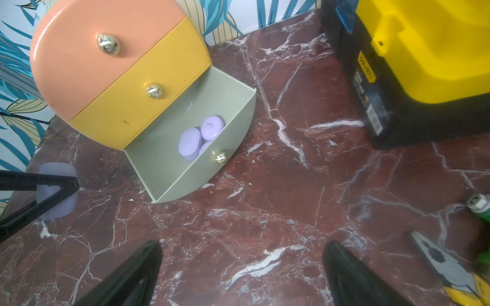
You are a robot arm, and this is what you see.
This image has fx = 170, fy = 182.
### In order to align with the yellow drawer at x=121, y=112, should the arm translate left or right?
Left

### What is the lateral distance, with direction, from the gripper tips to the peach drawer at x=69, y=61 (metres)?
Left by 0.203 metres

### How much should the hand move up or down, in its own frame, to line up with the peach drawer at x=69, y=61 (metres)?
Up by 0.086 metres

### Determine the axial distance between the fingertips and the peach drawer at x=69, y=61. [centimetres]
Approx. 15.9 centimetres

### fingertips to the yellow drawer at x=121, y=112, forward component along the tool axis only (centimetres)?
Approx. 19.2 centimetres

